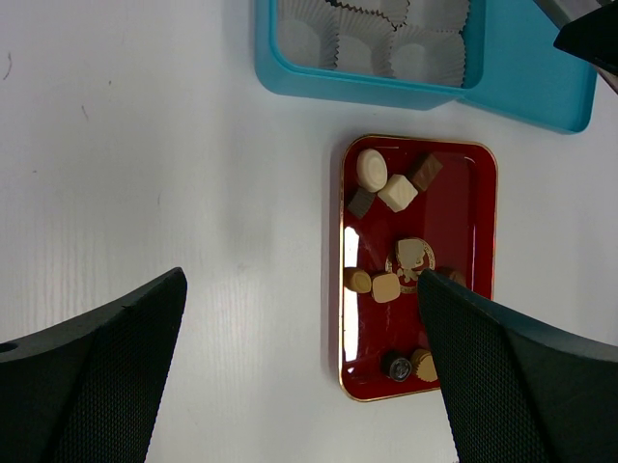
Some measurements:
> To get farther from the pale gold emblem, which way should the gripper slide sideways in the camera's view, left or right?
Left
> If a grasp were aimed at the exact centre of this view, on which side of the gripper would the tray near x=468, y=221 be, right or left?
Right
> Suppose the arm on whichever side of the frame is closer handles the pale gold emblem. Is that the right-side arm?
Yes
